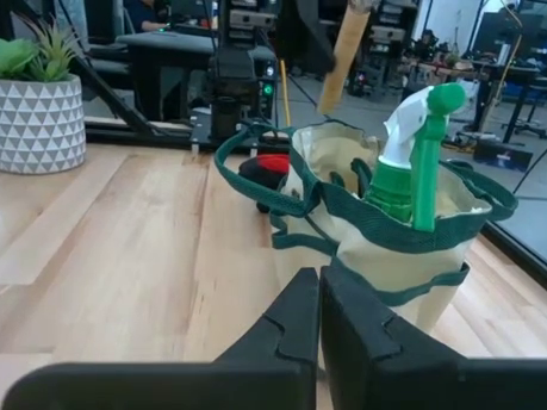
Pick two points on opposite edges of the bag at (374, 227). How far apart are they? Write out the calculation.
Actual size ~ 17.7 cm
Edge pixels: (219, 170), (463, 260)
Size in pixels = sqrt((463 - 219)**2 + (260 - 170)**2) = 260 px
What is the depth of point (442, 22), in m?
4.69
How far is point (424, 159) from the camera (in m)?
0.21
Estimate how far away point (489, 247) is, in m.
0.52
